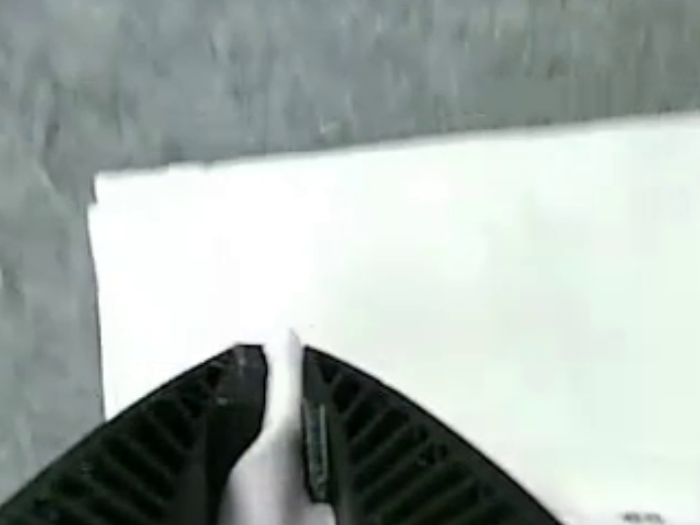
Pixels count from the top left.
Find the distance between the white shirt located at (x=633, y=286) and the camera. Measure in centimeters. about 17.8 centimetres
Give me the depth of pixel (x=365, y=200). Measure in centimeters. about 18.3 centimetres
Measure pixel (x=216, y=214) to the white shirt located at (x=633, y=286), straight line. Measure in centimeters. about 7.6 centimetres
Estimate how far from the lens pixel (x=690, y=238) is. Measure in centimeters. about 18.0 centimetres
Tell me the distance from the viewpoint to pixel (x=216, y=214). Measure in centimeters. about 18.3 centimetres
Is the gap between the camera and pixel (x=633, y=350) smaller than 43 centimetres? yes
